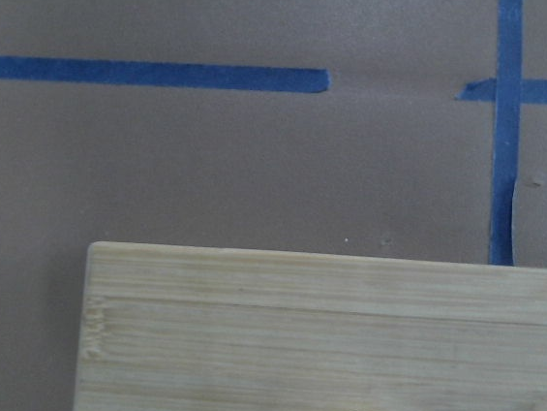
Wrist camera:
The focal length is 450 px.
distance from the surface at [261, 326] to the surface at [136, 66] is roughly 11.7 cm
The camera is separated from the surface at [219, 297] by 16.1 cm.
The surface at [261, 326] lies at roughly 15.9 cm from the camera.
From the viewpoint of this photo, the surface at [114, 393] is 15.7 cm away.
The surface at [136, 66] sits 18.6 cm from the camera.
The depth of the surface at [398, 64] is 18.4 cm.
